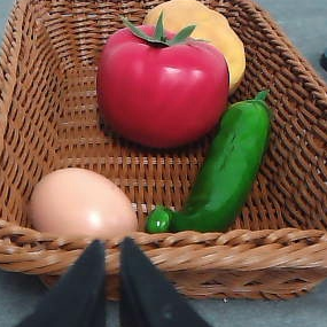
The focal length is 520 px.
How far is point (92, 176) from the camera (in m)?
0.26
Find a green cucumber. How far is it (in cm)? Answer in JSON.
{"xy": [225, 164], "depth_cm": 28.8}
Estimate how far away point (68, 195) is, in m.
0.25
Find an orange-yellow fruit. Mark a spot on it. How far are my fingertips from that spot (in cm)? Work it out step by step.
Where the fingertips would meet: pixel (117, 254), depth ≈ 12.3 cm
Orange-yellow fruit: pixel (208, 30), depth ≈ 36.0 cm
Forward = object depth - fingertip depth = 36.0 - 12.3 = 23.7 cm
Right of the fingertips ≈ 6.5 cm
Down from the fingertips ≈ -9.8 cm
Distance = √(forward² + right² + down²) = √(23.7² + 6.5² + (-9.8)²) = 26.5 cm
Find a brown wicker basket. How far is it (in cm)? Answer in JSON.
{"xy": [2, 130], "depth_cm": 26.3}
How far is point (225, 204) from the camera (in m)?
0.27
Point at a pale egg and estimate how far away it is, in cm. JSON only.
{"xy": [83, 203], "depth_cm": 24.7}
